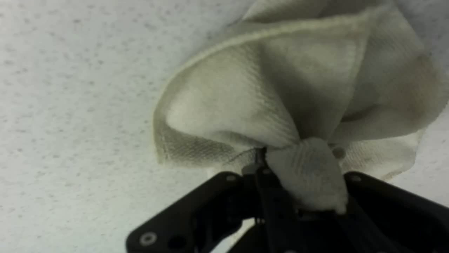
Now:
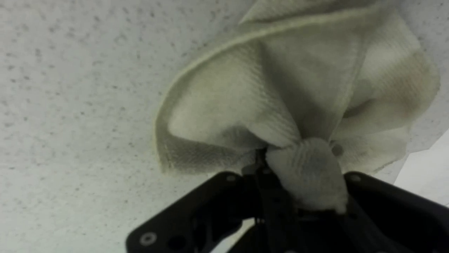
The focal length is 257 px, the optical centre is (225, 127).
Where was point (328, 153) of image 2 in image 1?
moved
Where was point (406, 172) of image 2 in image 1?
out of view
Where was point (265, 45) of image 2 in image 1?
moved
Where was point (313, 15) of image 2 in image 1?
moved
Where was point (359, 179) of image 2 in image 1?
on the gripper
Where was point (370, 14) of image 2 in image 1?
moved
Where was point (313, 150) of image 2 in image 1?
moved
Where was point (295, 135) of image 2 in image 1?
moved
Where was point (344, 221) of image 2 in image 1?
on the gripper
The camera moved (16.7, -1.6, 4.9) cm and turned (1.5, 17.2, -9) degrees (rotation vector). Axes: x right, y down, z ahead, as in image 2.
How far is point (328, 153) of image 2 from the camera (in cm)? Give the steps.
Same point in image 1: it moved, so can't triangulate
Estimated depth ~ 12.1 cm
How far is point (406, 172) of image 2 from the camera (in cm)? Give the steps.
Same point in image 1: out of view, so can't triangulate
Estimated depth ~ 25.2 cm
